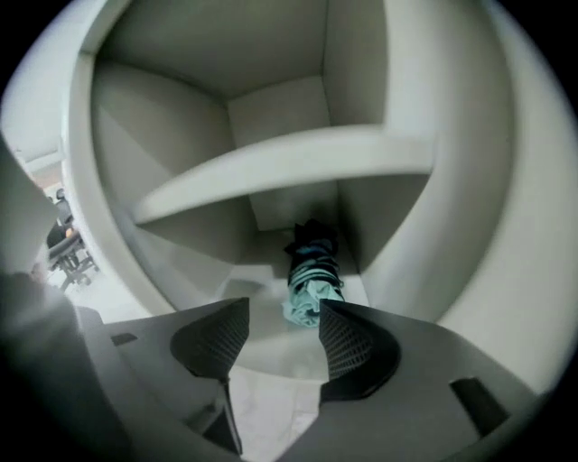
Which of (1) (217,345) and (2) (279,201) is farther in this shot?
(2) (279,201)

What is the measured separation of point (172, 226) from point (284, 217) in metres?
0.295

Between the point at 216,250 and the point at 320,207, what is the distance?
29.4 cm

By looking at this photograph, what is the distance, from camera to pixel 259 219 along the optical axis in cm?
43.3

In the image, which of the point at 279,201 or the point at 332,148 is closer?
the point at 332,148

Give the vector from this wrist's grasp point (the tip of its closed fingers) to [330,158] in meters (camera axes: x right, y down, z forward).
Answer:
(0.027, -0.087, -0.049)

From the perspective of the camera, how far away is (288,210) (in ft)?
1.329

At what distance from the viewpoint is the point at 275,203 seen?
400mm

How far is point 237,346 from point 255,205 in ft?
1.249

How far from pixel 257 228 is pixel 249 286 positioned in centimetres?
22.3

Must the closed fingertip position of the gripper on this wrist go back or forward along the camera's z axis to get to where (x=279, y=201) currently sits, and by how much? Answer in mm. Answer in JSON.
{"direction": "forward", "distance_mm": 290}

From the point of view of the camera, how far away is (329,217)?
1.292 ft

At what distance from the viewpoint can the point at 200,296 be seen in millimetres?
217

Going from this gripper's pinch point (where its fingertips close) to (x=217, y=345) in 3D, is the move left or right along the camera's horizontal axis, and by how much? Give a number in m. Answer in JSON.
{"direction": "left", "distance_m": 0.032}

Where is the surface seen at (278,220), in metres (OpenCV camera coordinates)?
(-0.029, -0.032, 0.424)

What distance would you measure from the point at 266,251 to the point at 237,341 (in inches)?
10.81

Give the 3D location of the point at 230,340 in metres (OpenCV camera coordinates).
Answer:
(-0.036, 0.069, 0.068)

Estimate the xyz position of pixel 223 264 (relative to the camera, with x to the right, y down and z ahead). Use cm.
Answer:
(-14.6, 7.7, 28.8)

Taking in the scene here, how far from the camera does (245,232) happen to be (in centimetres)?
37.7

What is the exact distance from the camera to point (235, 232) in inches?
13.19

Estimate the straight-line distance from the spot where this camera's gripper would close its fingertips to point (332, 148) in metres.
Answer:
0.108

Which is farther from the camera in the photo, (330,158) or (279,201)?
(279,201)

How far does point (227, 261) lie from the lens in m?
0.300

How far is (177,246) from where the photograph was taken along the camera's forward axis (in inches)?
7.22

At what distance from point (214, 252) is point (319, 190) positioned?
306 mm
